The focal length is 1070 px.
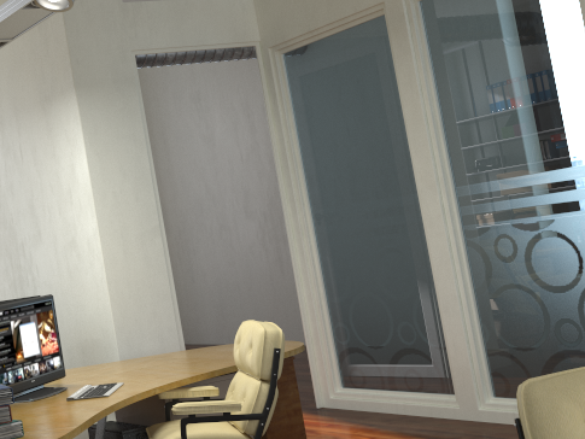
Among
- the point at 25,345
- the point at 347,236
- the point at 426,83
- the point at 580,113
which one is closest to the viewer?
the point at 25,345

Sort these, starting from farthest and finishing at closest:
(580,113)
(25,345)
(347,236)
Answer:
(347,236) → (580,113) → (25,345)

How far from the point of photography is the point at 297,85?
29.6 feet

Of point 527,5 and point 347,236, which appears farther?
point 347,236

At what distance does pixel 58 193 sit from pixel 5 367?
2.91 m

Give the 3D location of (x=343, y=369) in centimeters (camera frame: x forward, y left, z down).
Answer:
(905, -37, 119)

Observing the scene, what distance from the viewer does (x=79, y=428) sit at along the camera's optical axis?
4.79m

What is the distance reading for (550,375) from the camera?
3.14 meters

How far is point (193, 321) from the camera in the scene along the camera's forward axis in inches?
621

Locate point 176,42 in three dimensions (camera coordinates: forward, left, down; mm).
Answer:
(8662, 885, -1408)

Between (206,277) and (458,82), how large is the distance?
809cm

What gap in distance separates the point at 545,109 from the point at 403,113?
109 cm

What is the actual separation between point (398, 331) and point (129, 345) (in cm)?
196

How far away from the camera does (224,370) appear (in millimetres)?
6336

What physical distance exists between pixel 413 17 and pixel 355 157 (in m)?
1.20

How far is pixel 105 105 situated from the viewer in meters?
8.20

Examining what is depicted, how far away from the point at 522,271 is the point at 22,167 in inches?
154

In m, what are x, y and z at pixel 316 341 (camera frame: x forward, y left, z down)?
(9.12, -0.17, 0.98)

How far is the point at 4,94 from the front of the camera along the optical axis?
9.04 metres

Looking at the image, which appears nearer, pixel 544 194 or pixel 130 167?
pixel 544 194

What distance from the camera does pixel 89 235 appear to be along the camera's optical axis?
815cm

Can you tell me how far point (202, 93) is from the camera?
14.9m

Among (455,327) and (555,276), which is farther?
(455,327)
